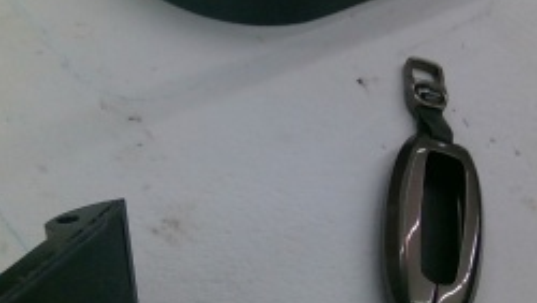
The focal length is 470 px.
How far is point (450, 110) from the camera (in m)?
0.250
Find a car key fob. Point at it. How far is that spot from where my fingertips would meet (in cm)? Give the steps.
Where the fingertips would meet: at (349, 224), depth ≈ 11.4 cm
Car key fob: at (434, 220), depth ≈ 18.7 cm
Forward = object depth − fingertip depth = 18.7 − 11.4 = 7.3 cm
Right of the fingertips ≈ 4.1 cm
Down from the fingertips ≈ 0.3 cm
Distance = √(forward² + right² + down²) = √(7.3² + 4.1² + 0.3²) = 8.4 cm
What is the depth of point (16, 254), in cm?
15.6
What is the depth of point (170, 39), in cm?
23.4
